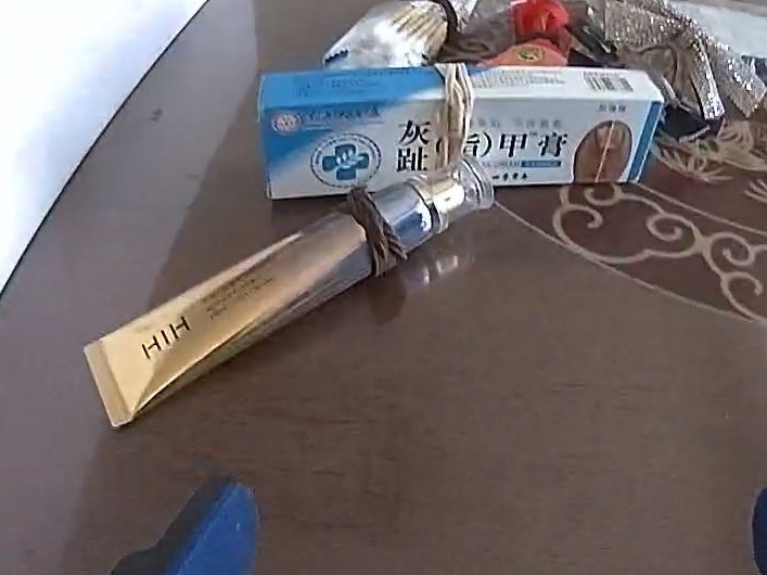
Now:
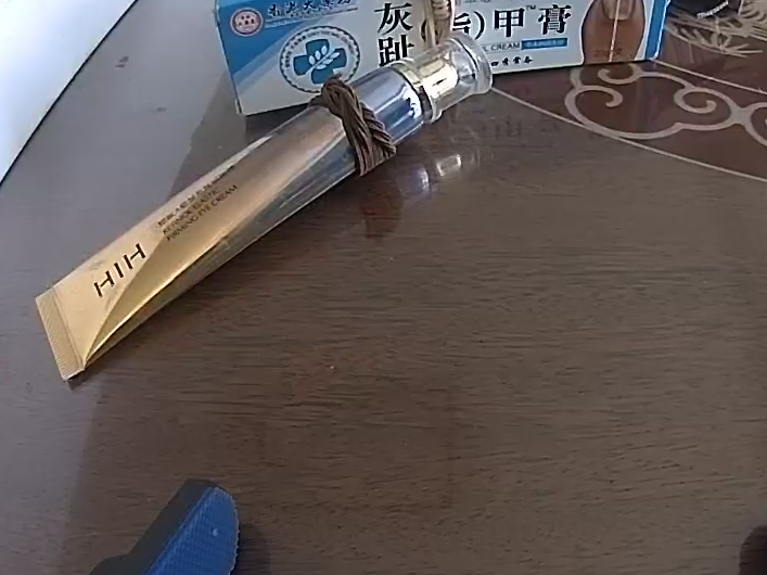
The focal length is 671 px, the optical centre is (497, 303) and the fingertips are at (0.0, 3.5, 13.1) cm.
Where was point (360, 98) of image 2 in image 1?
[381, 211]
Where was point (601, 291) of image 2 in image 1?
[564, 401]
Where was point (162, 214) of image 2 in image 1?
[204, 291]
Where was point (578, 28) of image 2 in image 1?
[572, 154]
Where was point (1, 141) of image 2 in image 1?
[43, 182]
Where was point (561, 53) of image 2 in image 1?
[554, 173]
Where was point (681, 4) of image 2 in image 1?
[667, 128]
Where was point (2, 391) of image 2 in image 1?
[51, 425]
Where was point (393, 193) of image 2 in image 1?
[398, 284]
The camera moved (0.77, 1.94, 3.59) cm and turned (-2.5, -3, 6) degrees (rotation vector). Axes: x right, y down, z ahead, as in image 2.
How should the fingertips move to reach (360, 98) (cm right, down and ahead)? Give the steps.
Same point in image 1: (381, 211)
Lens distortion: too large to triangulate
Estimated depth ~ 16.7 cm
Right of the camera ~ -3.6 cm
Down from the camera ~ -5.4 cm
Offset = (right, down, depth) - fingertips = (-3.6, -5.4, 16.7) - (0.0, 3.5, 13.1) = (-3.6, -8.9, 3.6) cm
Between the fingers? no
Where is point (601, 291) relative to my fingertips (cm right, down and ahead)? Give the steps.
Same point in image 1: (564, 401)
Lens distortion: small
Corrected for the turn = (564, 401) rotated by (2.5, 3, -6) degrees = (608, 363)
Shift in y = 363 - 291 = 72 px
Pixels from centre = 363 - 303 = 60 px
Depth = (focal length * move down - pixels from centre * move ahead) / shift = (671 * 1.94 - 60 * 3.59) / 72 = (1301.74 - 215.4) / 72 = 1086.34 / 72 = 15.1 cm
Right of the camera = (x - centre x) * depth / focal length = (601 - 497) * 15.1 / 671 = 2.3 cm
Down from the camera = (y - centre y) * depth / focal length = (291 - 303) * 15.1 / 671 = -0.3 cm
Offset = (right, down, depth) - fingertips = (2.3, -0.3, 15.1) - (0.0, 3.5, 13.1) = (2.3, -3.8, 2.0) cm
Between the fingers? no
